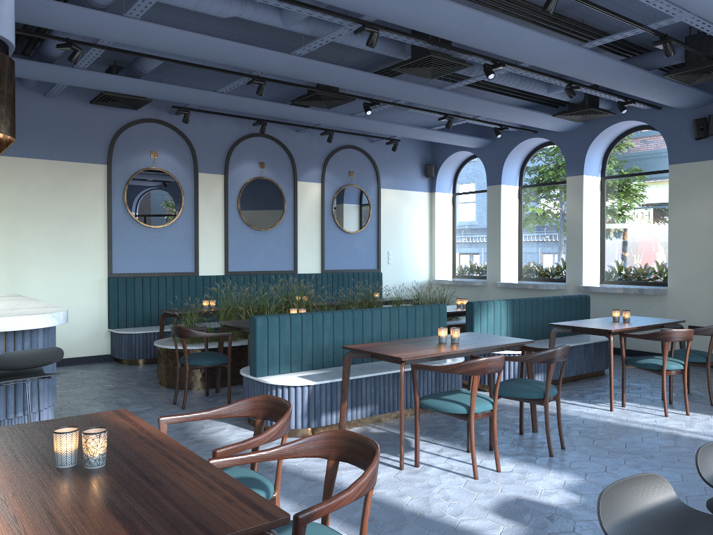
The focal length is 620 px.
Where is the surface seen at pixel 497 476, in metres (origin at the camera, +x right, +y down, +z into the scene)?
(0.92, 1.37, 4.04)

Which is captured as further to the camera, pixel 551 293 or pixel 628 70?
pixel 551 293

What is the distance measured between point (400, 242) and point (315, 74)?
537 cm

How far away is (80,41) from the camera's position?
231 inches

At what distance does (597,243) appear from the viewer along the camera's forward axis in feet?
31.8

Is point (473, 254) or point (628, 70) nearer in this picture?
point (628, 70)

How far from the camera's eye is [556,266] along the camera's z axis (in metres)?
10.4

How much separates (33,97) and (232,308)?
3.74 meters

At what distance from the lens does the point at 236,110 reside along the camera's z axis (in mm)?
8222

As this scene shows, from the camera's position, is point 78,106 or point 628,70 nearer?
point 628,70

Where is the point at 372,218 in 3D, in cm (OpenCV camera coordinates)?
(28, -89, 1119)

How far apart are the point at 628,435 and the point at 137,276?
6521mm

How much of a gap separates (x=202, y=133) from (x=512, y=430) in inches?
252

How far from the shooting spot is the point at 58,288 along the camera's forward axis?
8.04m

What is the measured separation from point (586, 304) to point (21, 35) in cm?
720

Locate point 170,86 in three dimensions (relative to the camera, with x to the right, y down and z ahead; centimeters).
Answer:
(-220, -215, 734)

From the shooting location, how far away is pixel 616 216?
9542 millimetres

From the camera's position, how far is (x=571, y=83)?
283 inches

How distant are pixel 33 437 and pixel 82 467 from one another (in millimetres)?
474

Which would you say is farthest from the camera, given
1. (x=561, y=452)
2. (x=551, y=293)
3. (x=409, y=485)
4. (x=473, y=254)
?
(x=473, y=254)

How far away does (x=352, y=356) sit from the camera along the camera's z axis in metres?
4.71

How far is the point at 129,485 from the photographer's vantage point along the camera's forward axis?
1.85 m

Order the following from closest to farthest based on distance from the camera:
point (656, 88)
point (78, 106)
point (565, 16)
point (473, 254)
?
point (565, 16) → point (656, 88) → point (78, 106) → point (473, 254)
